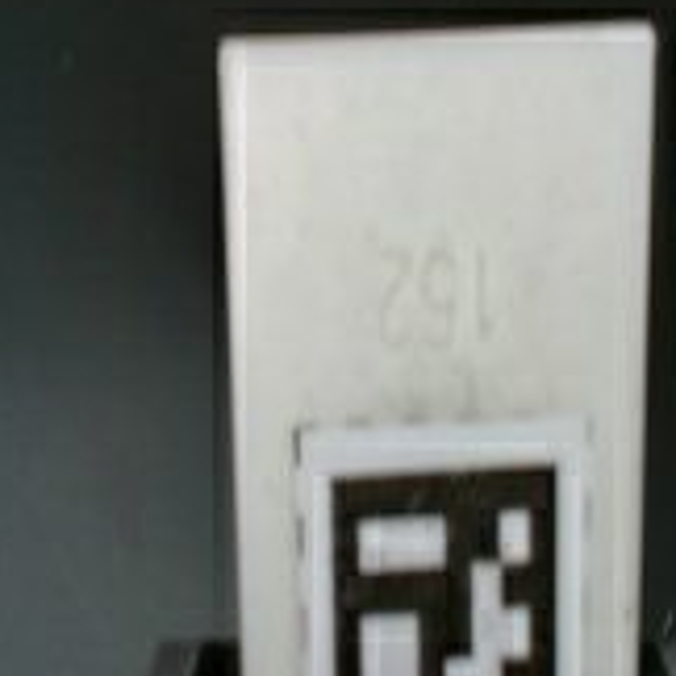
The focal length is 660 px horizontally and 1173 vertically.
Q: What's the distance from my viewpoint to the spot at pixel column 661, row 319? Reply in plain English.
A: The spot at pixel column 661, row 319 lies at roughly 10.9 cm from the camera.
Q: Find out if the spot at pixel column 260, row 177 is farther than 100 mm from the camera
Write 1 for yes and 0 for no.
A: 0
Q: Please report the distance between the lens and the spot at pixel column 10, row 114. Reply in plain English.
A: The range from the camera to the spot at pixel column 10, row 114 is 10.3 cm.
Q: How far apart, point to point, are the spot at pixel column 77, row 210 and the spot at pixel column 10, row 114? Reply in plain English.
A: The spot at pixel column 77, row 210 and the spot at pixel column 10, row 114 sit about 1.2 cm from each other.
